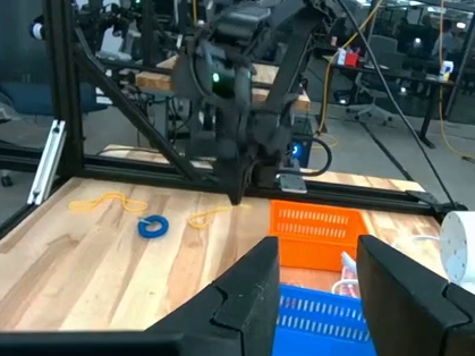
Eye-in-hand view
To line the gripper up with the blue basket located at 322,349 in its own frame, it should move 0.023 m to the right and 0.253 m down.
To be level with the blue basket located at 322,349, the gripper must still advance 0.233 m.
